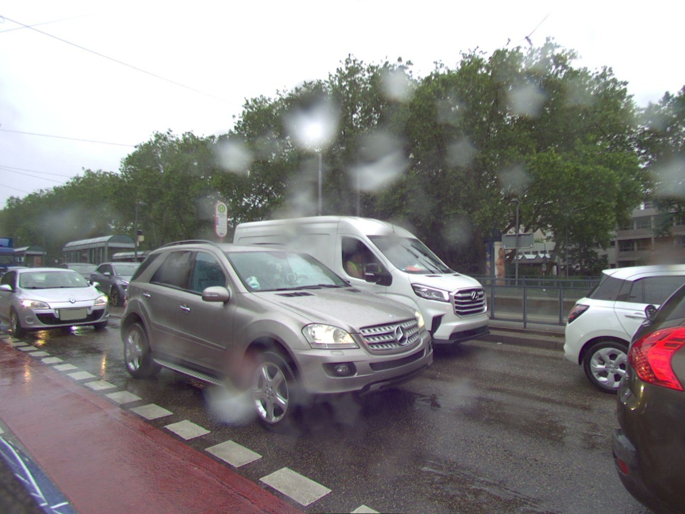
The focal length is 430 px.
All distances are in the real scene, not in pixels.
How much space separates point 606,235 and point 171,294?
41680mm

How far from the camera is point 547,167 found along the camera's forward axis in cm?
3064

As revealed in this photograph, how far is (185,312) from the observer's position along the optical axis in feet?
15.9

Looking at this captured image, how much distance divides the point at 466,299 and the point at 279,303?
3.73 metres

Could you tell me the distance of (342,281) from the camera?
5.39 m

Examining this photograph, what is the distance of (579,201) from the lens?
2884cm

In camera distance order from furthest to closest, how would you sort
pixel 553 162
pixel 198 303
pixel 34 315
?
1. pixel 553 162
2. pixel 34 315
3. pixel 198 303

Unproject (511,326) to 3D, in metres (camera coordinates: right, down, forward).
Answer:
(3.52, 1.41, 8.72)

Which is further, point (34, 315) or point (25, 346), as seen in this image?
point (34, 315)

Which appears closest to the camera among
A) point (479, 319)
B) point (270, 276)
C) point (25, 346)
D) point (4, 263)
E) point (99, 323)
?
point (270, 276)

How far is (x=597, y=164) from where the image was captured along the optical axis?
29.5 m

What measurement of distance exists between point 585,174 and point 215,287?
3068 cm

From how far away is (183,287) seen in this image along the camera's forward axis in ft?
16.1

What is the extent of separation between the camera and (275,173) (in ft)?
163

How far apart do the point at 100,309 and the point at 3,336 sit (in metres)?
1.92

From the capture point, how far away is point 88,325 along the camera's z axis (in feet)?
31.9

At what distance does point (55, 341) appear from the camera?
903 centimetres

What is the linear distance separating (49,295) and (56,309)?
1.56 feet

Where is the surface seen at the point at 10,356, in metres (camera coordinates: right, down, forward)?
(-5.49, 1.60, 7.36)

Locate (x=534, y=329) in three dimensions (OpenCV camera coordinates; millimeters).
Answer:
(3830, 1401, 8353)

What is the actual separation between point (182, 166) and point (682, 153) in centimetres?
5317

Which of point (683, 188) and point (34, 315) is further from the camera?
point (683, 188)
